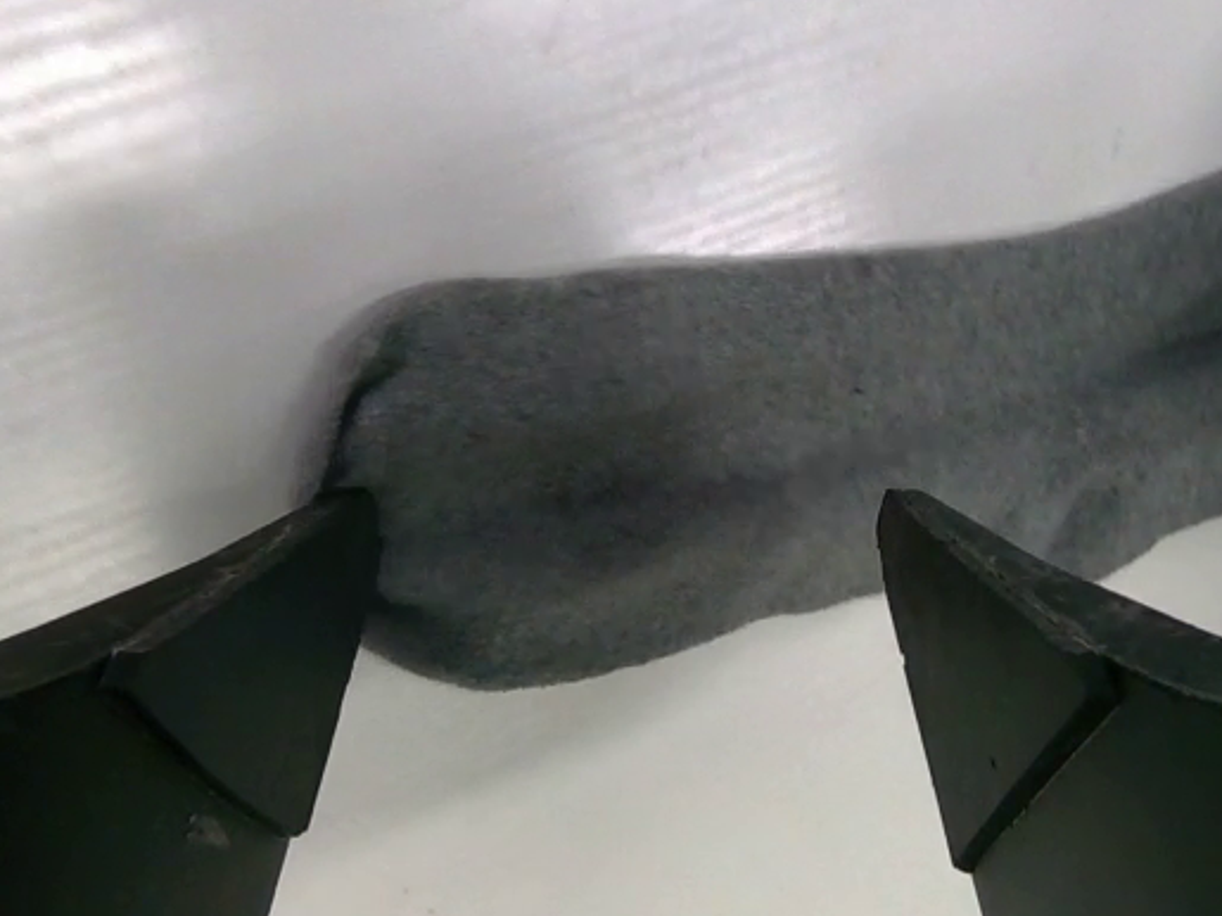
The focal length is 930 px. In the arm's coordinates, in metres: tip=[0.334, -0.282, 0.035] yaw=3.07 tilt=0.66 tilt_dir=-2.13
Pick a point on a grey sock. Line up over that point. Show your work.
Grey sock: pixel (620, 463)
Going straight down, the gripper lands at: (591, 462)
Error right in the image ≈ 0.006 m
Error up in the image ≈ -0.002 m
Image right, in the arm's axes = (cos(yaw), sin(yaw)) = (cos(3.07), sin(3.07)) = (-0.997, 0.072)
Image up, in the arm's axes = (-sin(yaw), cos(yaw)) = (-0.072, -0.997)
Move = error right · image right + error up · image up = 0.006 · (-0.997, 0.072) + (-0.002) · (-0.072, -0.997) = (-0.006, 0.002) m
Goal = tip + move = (0.334, -0.282) + (-0.006, 0.002) = (0.328, -0.280) m
Distance to move = √((-0.006)² + 0.002²) = 0.006 m
Lined up already (within 0.02 m)? 0.006 < 0.02, so yes
